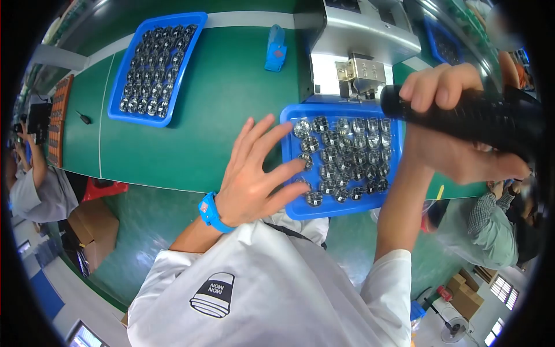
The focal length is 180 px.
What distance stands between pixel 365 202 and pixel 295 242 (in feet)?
0.547

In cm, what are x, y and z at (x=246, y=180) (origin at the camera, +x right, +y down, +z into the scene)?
(-3.7, 1.0, 20.0)

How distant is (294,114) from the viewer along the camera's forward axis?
24.3 centimetres

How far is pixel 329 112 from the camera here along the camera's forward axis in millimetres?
250

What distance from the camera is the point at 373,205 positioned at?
0.288 m

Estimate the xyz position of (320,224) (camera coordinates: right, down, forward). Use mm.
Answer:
(116, 151, 477)

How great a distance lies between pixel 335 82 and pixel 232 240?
287 millimetres

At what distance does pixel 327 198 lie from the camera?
0.909 feet

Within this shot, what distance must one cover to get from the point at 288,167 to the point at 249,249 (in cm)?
16.8

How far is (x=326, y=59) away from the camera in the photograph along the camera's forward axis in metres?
0.173

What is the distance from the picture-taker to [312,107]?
9.48 inches

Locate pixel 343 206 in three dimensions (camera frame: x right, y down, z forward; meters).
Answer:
(0.108, 0.059, 0.281)

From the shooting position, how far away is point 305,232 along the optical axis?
0.433 meters

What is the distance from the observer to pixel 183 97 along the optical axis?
0.773ft

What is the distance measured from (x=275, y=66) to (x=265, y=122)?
4.06 inches

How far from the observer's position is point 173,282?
0.174 meters
